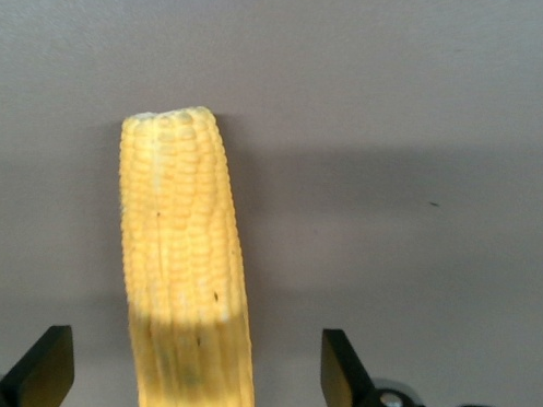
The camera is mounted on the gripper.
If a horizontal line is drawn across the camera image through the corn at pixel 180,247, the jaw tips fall below it.
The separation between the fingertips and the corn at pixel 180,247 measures 3.9 centimetres.
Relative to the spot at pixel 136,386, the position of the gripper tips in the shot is higher.
